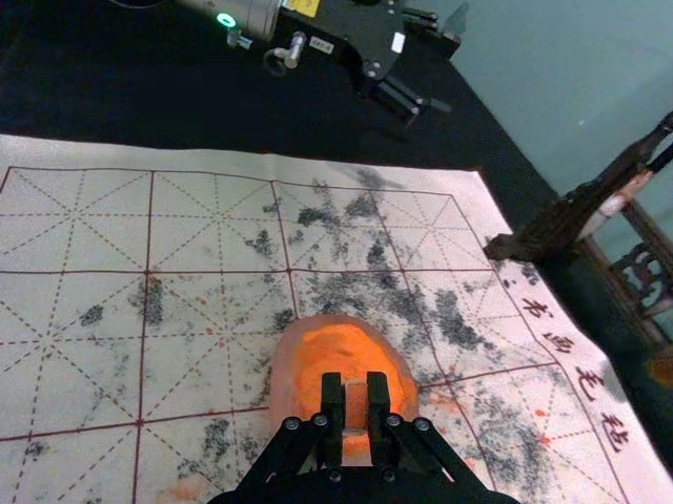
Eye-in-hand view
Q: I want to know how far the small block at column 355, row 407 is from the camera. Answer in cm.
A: I'd estimate 15.8 cm.
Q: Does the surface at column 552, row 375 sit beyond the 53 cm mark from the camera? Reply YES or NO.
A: NO
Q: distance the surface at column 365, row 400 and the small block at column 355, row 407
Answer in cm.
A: They're about 0.5 cm apart.
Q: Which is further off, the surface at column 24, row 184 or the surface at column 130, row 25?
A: the surface at column 130, row 25
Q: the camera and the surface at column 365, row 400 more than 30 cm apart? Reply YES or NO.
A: NO
